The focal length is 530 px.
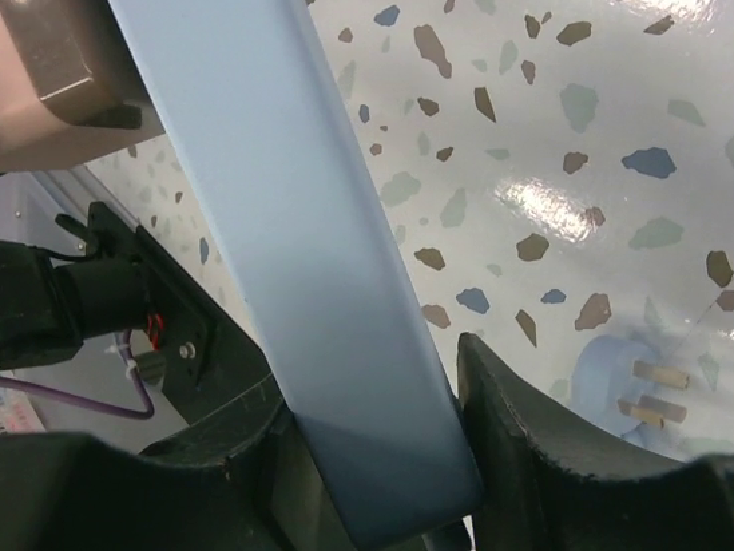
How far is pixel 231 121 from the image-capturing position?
8.0cm

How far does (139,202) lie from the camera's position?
0.468m

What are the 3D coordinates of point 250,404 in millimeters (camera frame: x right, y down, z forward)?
(-21, 23, 96)

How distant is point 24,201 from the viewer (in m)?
0.639

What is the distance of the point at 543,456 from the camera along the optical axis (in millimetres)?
65

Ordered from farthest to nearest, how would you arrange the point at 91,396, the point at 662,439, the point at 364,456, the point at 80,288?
the point at 91,396 → the point at 80,288 → the point at 662,439 → the point at 364,456

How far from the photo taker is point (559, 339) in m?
0.236

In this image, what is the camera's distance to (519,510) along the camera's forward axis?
69 mm

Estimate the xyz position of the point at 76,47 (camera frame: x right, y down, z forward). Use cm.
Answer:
(-4.9, -3.9, 9.2)

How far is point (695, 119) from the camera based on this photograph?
0.185 meters

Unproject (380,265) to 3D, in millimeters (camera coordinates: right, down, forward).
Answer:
(2, -2, 86)

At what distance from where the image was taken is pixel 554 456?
6.6cm

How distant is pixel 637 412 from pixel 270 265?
19.7cm

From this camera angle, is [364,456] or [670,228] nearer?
[364,456]

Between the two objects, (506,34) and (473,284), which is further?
(473,284)

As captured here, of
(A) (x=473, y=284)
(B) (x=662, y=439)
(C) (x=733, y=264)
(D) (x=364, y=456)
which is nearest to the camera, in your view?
(D) (x=364, y=456)

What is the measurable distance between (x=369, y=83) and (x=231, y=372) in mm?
249

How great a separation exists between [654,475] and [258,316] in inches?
2.50

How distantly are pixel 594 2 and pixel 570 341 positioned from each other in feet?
0.463

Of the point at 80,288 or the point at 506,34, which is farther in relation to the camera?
the point at 80,288

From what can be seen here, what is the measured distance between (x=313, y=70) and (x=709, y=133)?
0.170 m

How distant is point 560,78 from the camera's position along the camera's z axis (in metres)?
0.214
